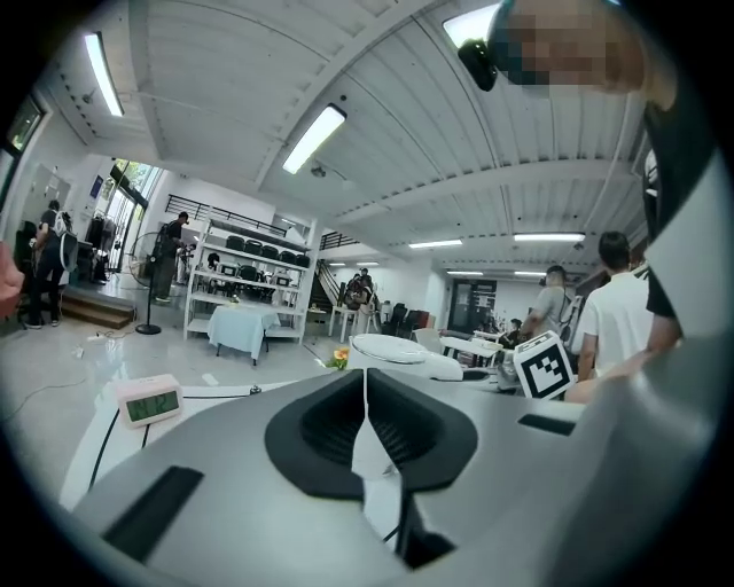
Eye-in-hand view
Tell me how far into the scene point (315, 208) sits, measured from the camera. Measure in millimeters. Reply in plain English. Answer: The estimated depth of point (315, 208) from the camera is 3618mm.
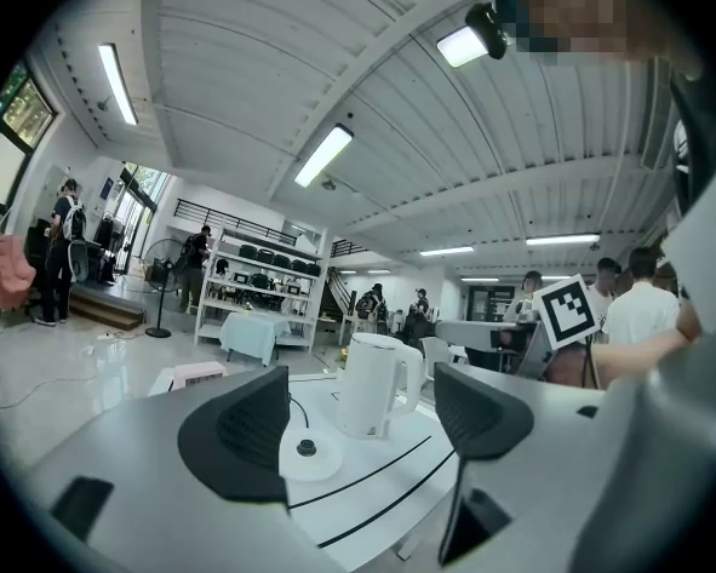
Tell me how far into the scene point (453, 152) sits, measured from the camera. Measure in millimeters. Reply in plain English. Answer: The estimated depth of point (453, 152) from the camera is 1638mm.
